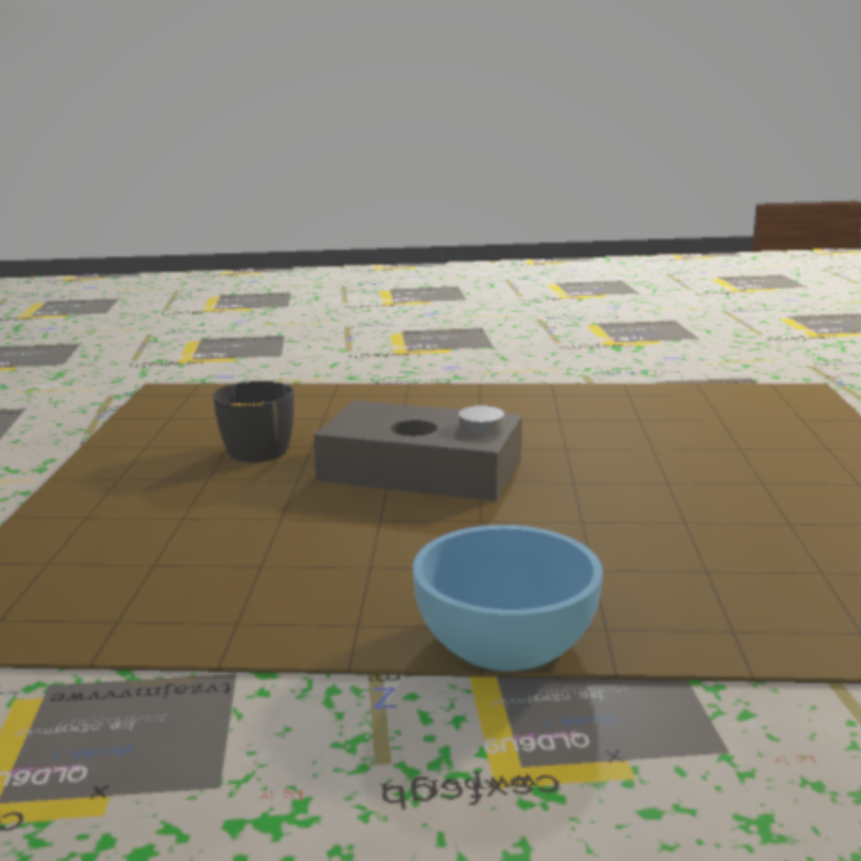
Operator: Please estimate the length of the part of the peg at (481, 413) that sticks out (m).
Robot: 0.009 m.
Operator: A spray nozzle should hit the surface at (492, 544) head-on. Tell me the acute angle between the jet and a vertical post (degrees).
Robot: 85°.
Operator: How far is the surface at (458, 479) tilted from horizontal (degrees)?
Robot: 90°.
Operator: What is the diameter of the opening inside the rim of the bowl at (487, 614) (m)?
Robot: 0.073 m.
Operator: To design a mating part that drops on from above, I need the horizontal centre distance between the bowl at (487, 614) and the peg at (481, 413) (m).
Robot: 0.188 m.
